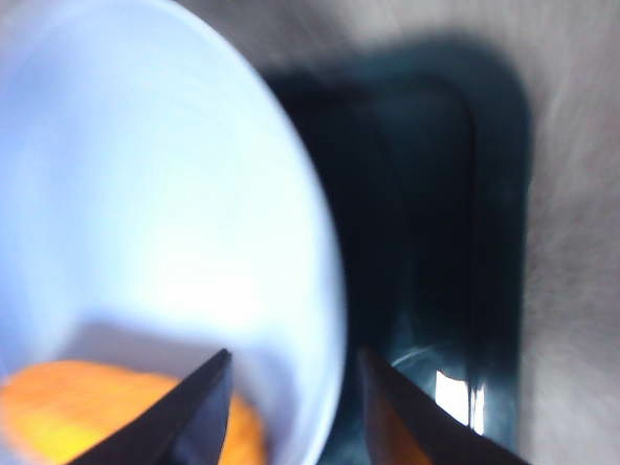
<question>How much farther forward along the approach axis is the black tray at column 414, row 130 than the fingertips (millimeters)? Return JSON.</question>
<answer>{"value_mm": 34}</answer>
<question>The black tray at column 414, row 130 - right of the hand or not? Return JSON.</question>
<answer>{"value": true}</answer>
<question>Estimate the vertical offset, in the gripper's frame, from the end-effector axis to the black tray at column 414, row 130. Measure in millimeters. Return JSON. Use signs: + is up.</question>
<answer>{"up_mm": 55}</answer>
